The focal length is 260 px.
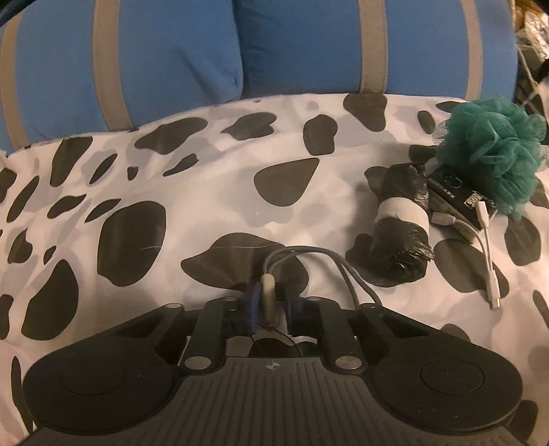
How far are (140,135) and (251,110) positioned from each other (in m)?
0.168

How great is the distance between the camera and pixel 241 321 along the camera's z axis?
0.093 meters

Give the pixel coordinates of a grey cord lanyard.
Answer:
(347, 277)

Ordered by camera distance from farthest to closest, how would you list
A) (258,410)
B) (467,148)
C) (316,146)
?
(316,146), (467,148), (258,410)

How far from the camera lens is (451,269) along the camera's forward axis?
0.531 feet

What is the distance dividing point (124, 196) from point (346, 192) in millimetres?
217

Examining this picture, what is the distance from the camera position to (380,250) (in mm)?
157

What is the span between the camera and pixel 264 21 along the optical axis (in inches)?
10.68

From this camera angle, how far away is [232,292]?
0.160 meters

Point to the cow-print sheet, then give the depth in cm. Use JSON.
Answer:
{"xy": [192, 192], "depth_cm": 20.1}

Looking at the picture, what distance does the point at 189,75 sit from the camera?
0.292 metres

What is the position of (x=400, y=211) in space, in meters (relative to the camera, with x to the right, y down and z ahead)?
(0.091, -0.012, 0.164)

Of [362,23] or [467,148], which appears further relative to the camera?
[362,23]

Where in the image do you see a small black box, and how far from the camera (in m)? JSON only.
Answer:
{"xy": [456, 192], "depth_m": 0.182}

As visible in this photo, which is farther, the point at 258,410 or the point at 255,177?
the point at 255,177

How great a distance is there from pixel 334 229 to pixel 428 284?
0.084 metres

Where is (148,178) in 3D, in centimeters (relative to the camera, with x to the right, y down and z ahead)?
(-13.3, -5.4, 24.9)

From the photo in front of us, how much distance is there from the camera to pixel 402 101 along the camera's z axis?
32.3 cm

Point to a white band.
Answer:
(404, 210)

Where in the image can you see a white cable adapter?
[493,282]

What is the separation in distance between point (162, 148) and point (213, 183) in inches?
5.41

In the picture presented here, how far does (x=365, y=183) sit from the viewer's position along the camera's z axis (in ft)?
0.748
